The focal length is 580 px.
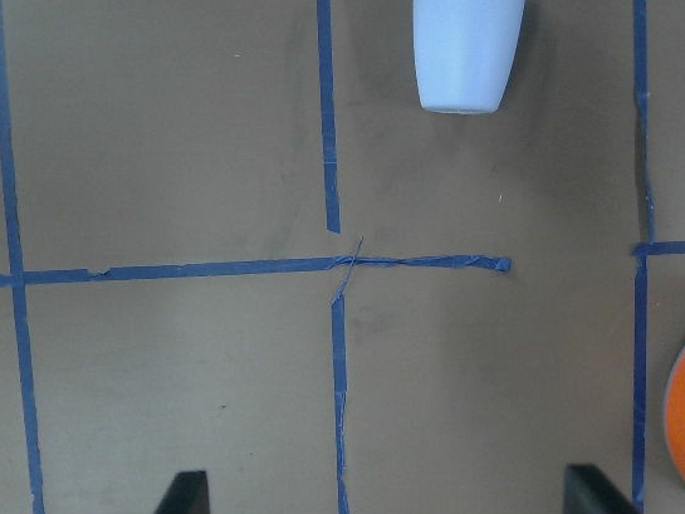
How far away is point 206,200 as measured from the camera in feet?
1.44

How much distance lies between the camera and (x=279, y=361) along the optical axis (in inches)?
17.70

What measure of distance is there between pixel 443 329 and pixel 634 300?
15.0 cm

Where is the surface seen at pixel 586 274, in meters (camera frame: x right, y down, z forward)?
(0.188, 0.014, 0.450)

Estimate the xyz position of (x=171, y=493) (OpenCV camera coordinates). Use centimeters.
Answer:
(-3.9, 5.4, 13.2)

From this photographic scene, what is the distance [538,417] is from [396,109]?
0.863 ft

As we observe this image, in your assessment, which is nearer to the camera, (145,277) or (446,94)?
(446,94)

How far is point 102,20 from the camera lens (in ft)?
1.41

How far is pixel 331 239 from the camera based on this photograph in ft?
1.46

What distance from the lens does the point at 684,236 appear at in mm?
450

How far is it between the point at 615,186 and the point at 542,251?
0.242 ft

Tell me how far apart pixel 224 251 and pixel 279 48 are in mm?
156

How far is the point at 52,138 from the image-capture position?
43.5 cm

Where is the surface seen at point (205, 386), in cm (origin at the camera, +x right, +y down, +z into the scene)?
(-10.6, 10.0, 45.0)

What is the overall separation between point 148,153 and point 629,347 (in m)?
0.40

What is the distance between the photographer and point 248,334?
1.469 feet

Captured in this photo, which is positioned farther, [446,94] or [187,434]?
[187,434]

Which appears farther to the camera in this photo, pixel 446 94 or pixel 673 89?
pixel 673 89

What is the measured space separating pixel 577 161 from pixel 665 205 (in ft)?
0.25

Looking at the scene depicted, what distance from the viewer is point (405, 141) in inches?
17.36

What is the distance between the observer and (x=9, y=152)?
0.43 metres
